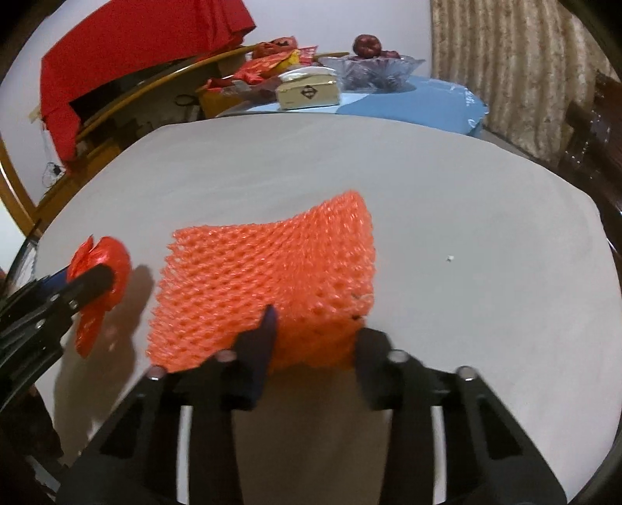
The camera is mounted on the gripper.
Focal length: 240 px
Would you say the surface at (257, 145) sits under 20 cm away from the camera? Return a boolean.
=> false
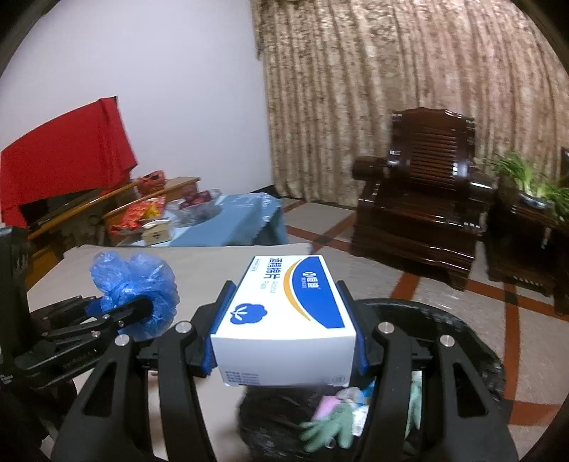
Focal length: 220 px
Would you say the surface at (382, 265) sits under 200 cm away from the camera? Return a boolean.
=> true
